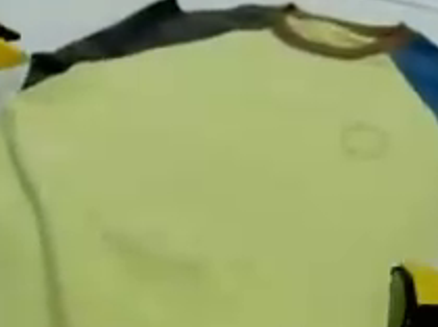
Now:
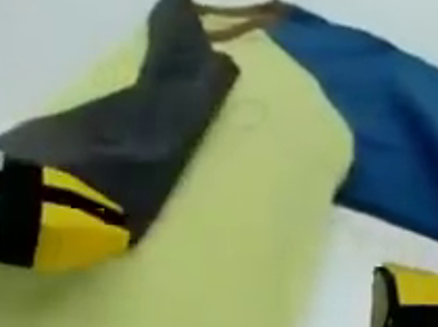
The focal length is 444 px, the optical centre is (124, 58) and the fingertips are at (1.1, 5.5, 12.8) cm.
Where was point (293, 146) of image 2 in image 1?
[411, 184]
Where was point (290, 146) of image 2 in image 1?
[409, 184]
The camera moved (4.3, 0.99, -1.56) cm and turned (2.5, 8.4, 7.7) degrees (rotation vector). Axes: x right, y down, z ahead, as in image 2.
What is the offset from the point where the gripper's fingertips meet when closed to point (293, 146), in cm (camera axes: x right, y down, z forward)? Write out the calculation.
Same point in image 1: (411, 184)
Lens distortion: too large to triangulate
Depth by eye: about 22.7 cm
Right of the camera: about 9.2 cm
Down from the camera: about 4.8 cm
Offset = (right, down, depth) - fingertips = (9.2, 4.8, 22.7) - (1.1, 5.5, 12.8) = (8.1, -0.7, 9.9) cm
Between the fingers? no
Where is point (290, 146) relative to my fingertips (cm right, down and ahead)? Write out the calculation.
Same point in image 1: (409, 184)
Lens distortion: too large to triangulate
Depth by eye: about 22.8 cm
Right of the camera: about 9.1 cm
Down from the camera: about 4.9 cm
Offset = (right, down, depth) - fingertips = (9.1, 4.9, 22.8) - (1.1, 5.5, 12.8) = (8.0, -0.6, 10.0) cm
Between the fingers? no
